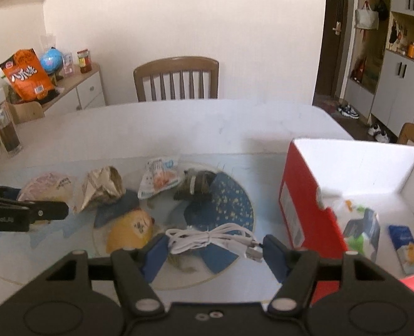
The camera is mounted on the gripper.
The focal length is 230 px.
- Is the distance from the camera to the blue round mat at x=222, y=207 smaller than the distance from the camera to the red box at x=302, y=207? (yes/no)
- No.
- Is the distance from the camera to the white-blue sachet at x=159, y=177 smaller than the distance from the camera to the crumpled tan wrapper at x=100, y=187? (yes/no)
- No.
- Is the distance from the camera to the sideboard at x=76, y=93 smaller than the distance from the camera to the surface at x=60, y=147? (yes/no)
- No.
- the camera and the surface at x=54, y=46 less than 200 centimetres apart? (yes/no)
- Yes.
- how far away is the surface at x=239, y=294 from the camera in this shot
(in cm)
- 23.3 centimetres or so.
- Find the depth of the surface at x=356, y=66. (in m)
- Looks like 2.316 metres.
